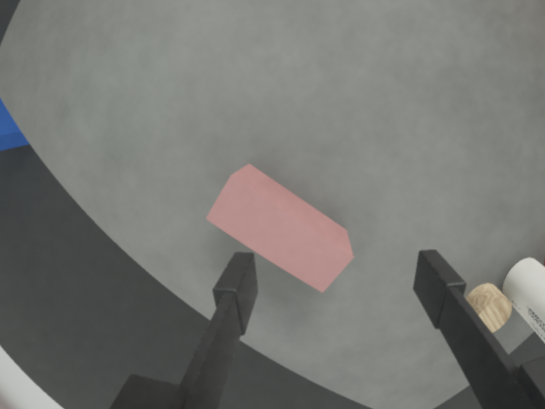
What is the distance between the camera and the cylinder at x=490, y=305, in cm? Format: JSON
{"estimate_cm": 23.2}
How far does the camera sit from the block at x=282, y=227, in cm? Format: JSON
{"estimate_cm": 21.6}
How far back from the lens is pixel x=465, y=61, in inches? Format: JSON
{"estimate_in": 7.9}
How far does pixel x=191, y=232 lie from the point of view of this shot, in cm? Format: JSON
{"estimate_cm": 29.8}
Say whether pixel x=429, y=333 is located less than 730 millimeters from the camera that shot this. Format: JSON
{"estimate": true}
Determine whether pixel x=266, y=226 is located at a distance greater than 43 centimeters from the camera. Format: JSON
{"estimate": false}
